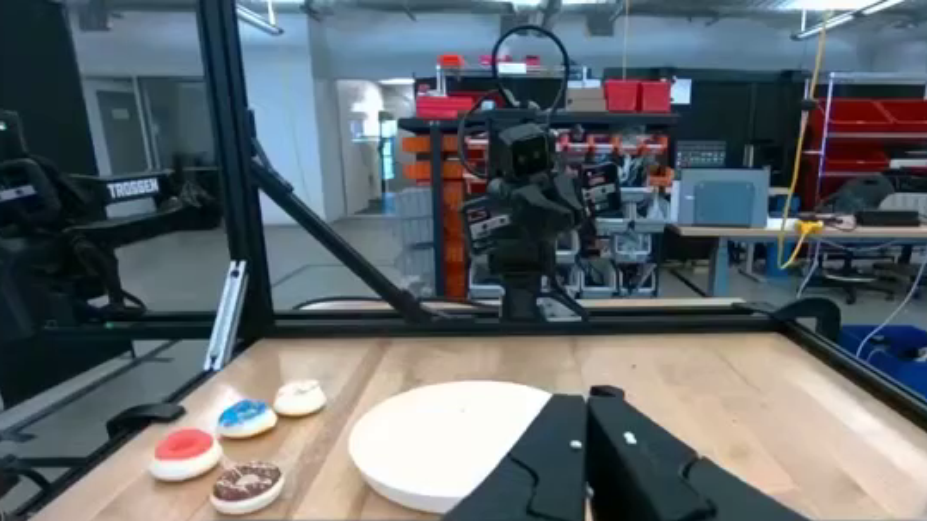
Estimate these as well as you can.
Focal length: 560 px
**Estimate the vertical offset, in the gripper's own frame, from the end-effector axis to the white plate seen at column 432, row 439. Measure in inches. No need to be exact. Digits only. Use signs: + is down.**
+9

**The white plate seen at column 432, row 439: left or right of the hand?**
left

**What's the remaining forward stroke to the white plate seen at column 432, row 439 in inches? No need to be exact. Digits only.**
13

